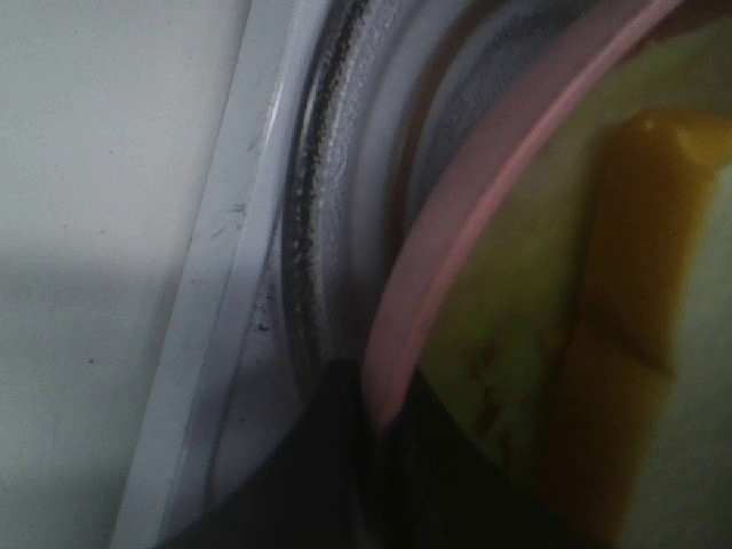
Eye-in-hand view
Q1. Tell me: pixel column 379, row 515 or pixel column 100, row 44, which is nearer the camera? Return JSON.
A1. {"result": "pixel column 379, row 515"}

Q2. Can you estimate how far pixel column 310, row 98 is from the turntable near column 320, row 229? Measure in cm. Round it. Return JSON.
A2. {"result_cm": 3}

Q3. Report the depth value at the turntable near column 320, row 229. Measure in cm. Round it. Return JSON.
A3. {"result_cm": 14}

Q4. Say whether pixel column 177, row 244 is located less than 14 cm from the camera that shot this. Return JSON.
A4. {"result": false}

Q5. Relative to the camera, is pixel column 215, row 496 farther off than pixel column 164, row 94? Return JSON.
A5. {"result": false}

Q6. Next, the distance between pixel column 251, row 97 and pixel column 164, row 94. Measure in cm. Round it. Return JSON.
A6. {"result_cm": 4}

